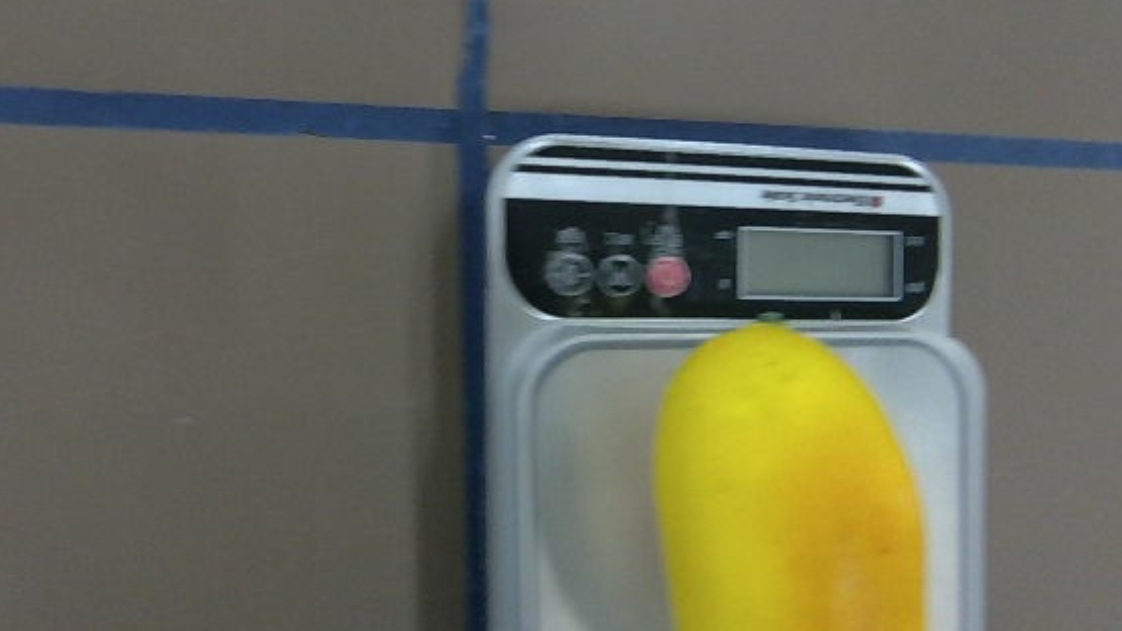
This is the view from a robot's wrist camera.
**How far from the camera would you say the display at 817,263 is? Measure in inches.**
11.2 inches

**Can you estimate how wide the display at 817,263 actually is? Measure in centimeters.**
2.2 centimeters

